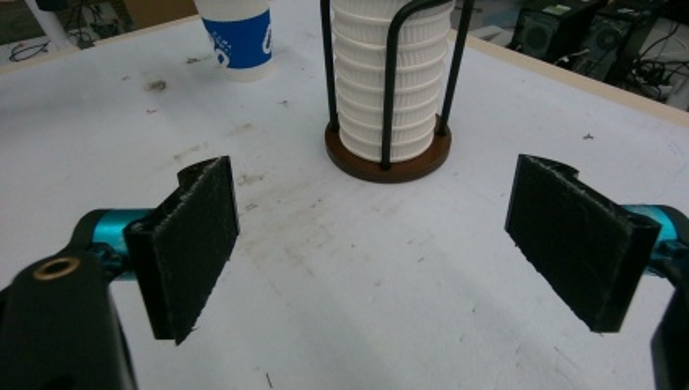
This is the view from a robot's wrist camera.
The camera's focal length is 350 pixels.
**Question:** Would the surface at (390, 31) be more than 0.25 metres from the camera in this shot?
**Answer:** no

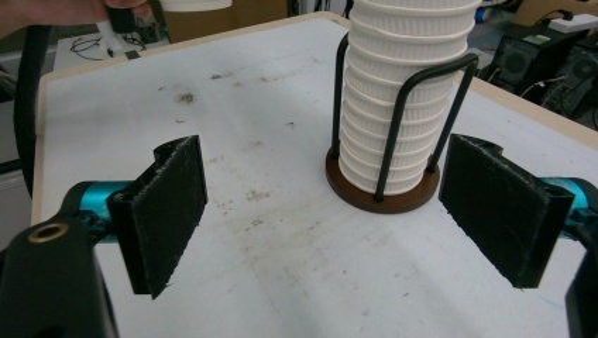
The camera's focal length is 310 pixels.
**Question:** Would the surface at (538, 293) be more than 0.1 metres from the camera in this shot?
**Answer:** yes

